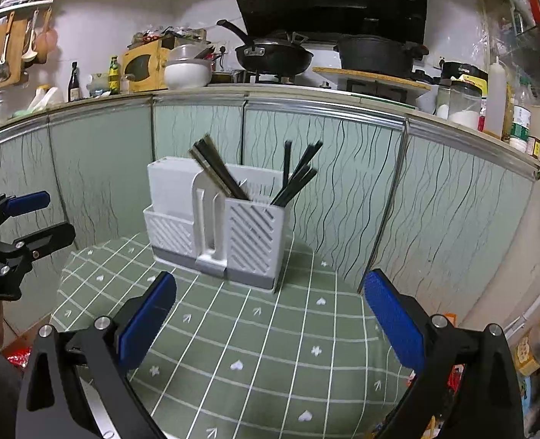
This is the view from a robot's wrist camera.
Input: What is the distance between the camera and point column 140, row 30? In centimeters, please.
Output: 93.8 cm
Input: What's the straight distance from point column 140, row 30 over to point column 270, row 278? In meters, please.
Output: 1.616 m
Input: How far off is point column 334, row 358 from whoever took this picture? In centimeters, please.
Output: 27.5 cm
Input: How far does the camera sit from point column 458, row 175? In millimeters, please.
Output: 428 mm
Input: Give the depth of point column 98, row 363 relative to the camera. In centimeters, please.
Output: 4.7 cm
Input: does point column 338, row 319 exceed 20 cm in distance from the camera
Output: Yes
